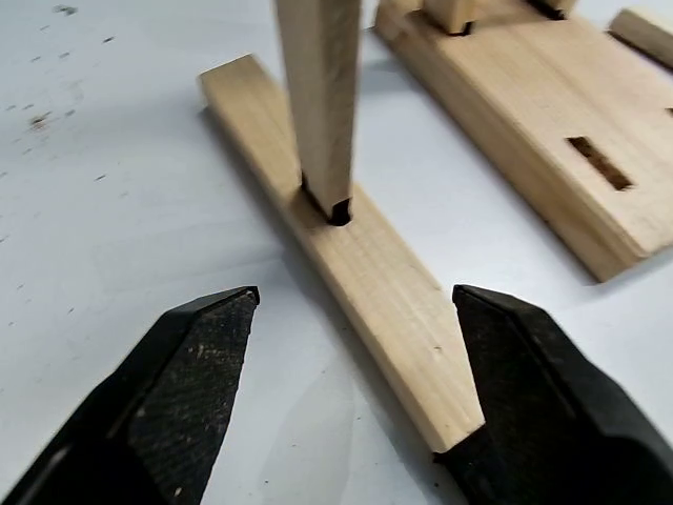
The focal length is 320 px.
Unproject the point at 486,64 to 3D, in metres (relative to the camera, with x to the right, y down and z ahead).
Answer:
(0.085, -0.126, 0.193)

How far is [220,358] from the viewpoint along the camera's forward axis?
0.076m

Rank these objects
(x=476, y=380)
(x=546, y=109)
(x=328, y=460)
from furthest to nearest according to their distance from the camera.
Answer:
(x=546, y=109) → (x=328, y=460) → (x=476, y=380)

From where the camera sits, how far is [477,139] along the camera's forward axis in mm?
192

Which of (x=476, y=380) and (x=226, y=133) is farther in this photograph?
(x=226, y=133)

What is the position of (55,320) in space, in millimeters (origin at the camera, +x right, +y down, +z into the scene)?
(-117, 19, 129)

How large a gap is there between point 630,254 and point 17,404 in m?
0.254

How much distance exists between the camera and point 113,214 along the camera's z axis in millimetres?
154

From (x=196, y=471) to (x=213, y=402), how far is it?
13mm

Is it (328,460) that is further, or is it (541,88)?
(541,88)

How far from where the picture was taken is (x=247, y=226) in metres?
0.158

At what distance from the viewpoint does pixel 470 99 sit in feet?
0.623

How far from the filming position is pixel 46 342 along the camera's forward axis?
0.124 metres

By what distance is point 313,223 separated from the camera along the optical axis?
0.465 feet

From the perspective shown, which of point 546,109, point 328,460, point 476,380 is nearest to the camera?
point 476,380

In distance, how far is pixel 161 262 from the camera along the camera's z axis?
0.476 ft

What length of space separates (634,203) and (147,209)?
235mm

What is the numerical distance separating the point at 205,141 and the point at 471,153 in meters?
0.158

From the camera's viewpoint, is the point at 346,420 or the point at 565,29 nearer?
the point at 346,420

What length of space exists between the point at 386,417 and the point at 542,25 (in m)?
0.275

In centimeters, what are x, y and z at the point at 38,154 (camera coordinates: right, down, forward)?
(-16.2, -6.3, 16.7)

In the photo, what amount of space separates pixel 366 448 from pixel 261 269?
86 mm

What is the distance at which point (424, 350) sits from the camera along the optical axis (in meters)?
0.119
